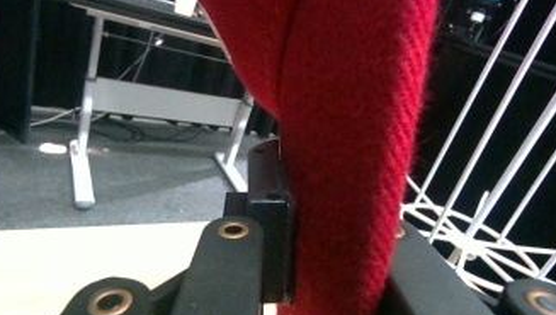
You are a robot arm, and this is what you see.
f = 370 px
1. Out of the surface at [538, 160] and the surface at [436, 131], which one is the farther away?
the surface at [436, 131]
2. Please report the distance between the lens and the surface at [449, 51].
1.46 meters
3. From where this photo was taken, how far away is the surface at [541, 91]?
1.22 meters
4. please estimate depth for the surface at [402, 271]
0.07 meters
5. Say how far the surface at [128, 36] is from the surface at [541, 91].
1.57 meters
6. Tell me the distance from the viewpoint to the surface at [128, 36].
1.59 meters
